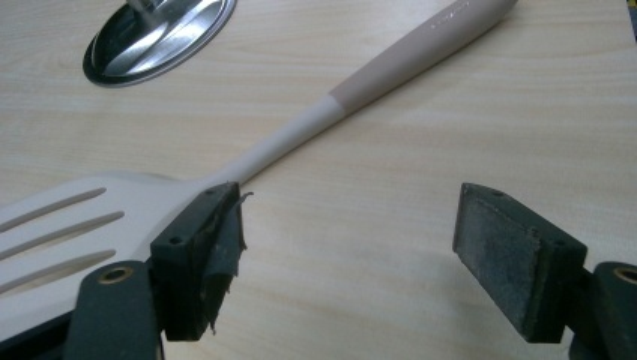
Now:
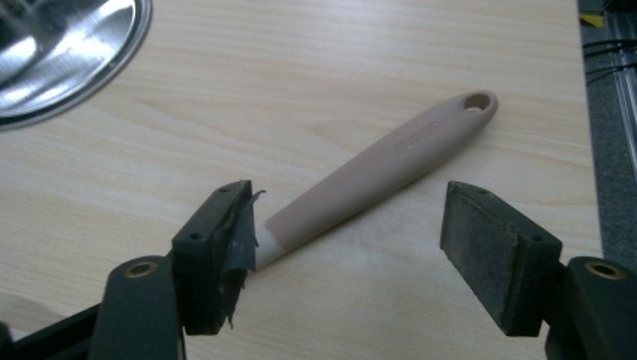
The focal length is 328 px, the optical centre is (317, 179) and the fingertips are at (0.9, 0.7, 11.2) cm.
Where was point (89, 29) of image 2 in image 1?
[191, 17]
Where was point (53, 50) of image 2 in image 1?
[168, 33]
